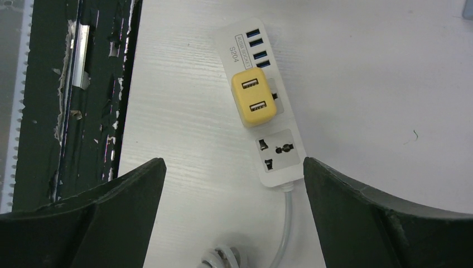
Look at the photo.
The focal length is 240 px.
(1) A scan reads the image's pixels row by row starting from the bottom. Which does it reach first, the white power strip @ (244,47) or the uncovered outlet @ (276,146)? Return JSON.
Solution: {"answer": "the uncovered outlet"}
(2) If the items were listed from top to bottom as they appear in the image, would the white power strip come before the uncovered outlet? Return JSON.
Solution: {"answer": "yes"}
